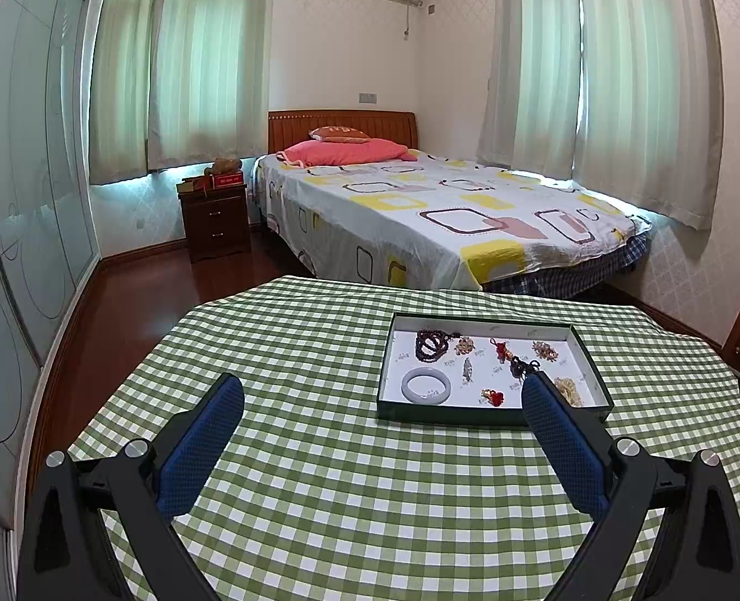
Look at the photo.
The camera's distance to the spot at pixel (377, 34) comes out to 7 ft.
Depth-wise, the spot at pixel (665, 299) exceeds the spot at pixel (439, 208) by 1 ft.
Taking depth into account, the spot at pixel (646, 301) and the spot at pixel (457, 129) are 6 ft apart.
Of the spot at pixel (385, 324) and the spot at pixel (223, 184), the shallower in depth is the spot at pixel (385, 324).
Checking the spot at pixel (646, 301) against the spot at pixel (457, 129), the one with less depth is the spot at pixel (646, 301).
